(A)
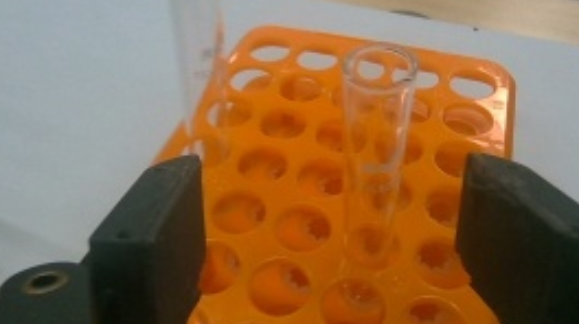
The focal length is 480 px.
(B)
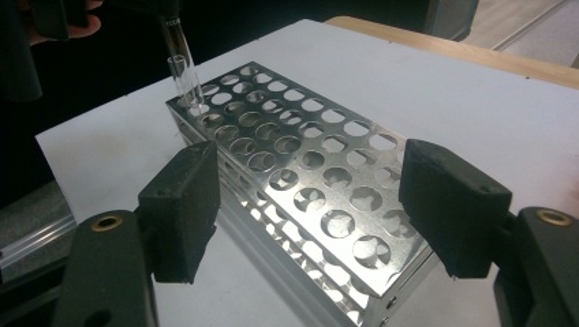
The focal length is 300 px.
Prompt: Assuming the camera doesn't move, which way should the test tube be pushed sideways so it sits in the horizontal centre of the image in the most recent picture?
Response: right

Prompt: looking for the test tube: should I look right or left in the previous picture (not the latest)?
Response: right

